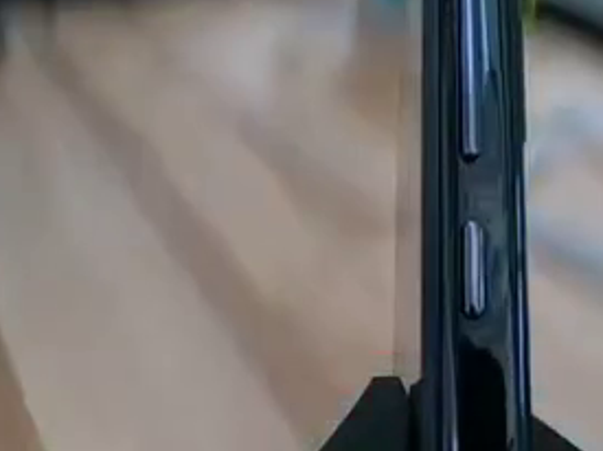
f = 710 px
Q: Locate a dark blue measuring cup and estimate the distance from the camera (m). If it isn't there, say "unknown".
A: unknown
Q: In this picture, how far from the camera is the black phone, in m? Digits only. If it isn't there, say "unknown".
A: 0.072
